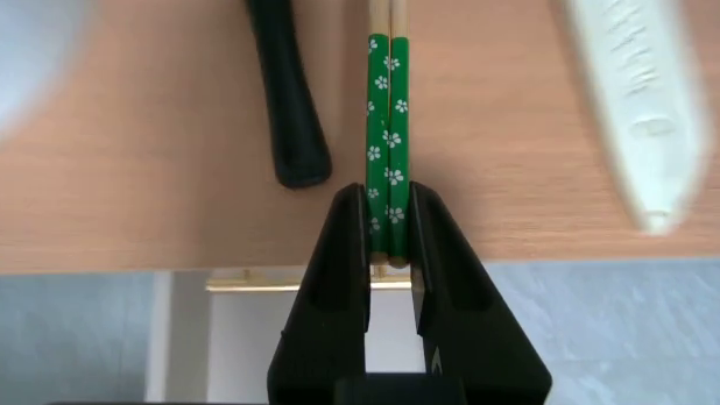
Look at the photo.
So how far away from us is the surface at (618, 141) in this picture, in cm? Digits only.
18

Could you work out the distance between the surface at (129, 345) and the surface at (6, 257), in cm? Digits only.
86

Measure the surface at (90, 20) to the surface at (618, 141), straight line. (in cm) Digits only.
25

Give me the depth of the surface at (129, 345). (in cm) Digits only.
87

